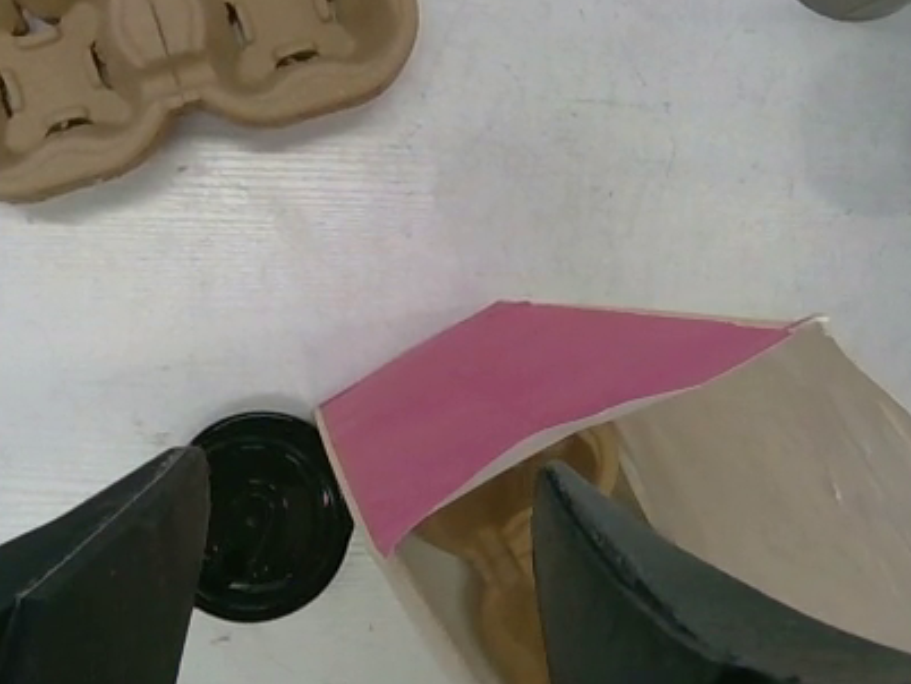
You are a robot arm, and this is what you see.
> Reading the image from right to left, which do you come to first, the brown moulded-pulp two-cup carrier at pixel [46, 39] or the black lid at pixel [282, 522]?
the black lid
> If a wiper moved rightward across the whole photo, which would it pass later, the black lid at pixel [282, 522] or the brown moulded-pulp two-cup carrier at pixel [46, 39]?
the black lid
